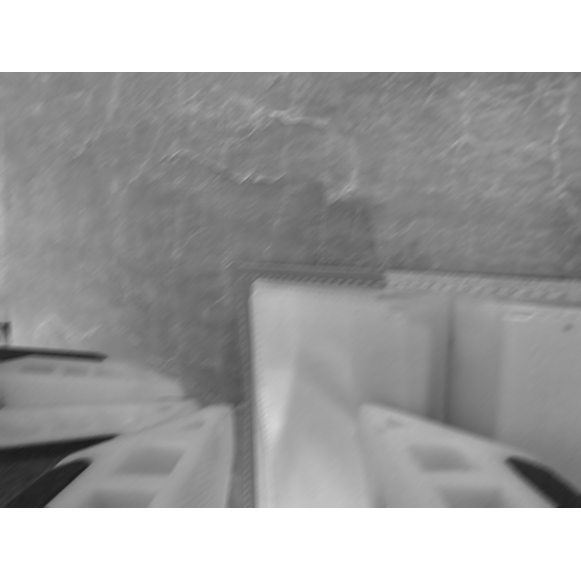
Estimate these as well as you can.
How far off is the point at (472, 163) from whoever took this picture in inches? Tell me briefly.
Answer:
I'd estimate 3.2 in.
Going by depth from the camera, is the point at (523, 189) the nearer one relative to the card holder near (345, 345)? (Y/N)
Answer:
Y.
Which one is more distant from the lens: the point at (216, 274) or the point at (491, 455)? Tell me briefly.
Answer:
The point at (216, 274) lies farther out.
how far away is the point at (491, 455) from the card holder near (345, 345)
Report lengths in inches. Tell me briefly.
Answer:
The distance is about 1.8 in.
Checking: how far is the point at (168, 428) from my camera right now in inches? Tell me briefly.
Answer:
That's 3.0 in.
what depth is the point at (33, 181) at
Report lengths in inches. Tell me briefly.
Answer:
Depth: 11.5 in.
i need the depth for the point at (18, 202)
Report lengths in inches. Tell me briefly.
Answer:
Depth: 13.0 in.
